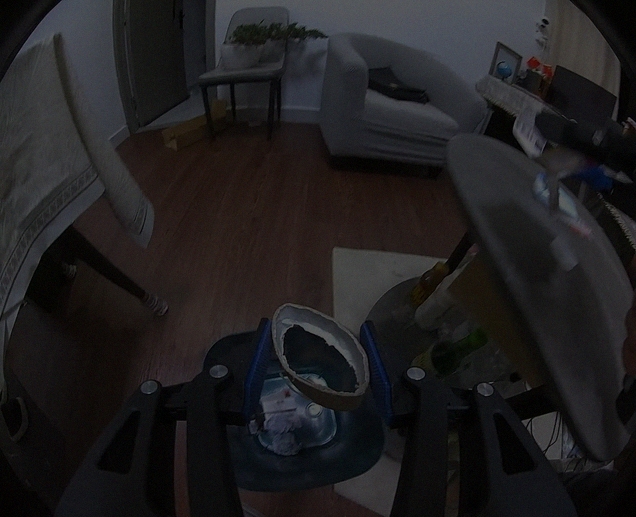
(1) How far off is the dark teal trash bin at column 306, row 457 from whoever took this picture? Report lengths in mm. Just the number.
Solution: 395
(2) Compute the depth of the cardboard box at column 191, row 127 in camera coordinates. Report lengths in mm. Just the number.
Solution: 1190
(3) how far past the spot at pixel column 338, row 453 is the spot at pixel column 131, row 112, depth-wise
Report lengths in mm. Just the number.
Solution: 875
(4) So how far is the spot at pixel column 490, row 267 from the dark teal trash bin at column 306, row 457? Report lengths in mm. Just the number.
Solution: 508
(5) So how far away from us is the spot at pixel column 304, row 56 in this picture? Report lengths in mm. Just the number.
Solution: 1073
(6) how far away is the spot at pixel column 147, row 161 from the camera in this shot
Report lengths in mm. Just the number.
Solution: 1088
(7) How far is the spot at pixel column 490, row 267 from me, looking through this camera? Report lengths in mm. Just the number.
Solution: 119
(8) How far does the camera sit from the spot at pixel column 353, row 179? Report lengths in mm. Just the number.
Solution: 1052
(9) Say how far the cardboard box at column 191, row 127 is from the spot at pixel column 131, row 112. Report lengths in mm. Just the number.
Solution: 857
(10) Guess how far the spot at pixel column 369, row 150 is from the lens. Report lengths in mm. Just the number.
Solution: 949
